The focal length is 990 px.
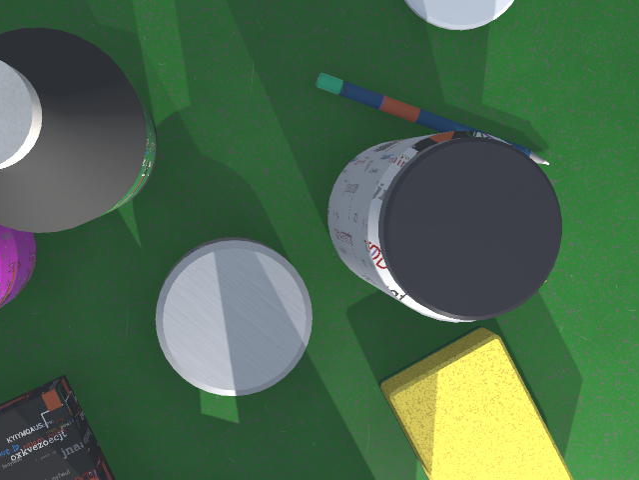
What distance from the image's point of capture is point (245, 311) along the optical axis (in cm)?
53.4

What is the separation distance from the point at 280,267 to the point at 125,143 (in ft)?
0.618

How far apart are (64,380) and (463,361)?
0.727 ft

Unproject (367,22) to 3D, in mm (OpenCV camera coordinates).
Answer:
(28, -124, 567)

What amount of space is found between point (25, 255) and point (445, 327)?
24.2 centimetres

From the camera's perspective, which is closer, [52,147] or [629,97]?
[52,147]

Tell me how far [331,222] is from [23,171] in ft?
0.853

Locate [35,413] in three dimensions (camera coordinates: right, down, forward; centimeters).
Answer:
(-15.0, 9.1, 52.1)

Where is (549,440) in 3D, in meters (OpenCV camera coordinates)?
(0.129, 0.113, 0.561)

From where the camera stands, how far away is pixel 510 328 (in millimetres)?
590

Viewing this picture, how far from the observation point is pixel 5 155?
0.255 m

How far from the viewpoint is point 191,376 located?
0.532 meters

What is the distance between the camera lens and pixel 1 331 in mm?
552

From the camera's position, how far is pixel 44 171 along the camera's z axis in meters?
0.322

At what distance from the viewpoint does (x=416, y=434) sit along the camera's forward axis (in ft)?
1.805

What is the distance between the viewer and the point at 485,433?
555mm

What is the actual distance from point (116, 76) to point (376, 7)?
0.794 feet

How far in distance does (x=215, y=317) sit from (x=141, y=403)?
76 millimetres

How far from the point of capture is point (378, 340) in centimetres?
58.0
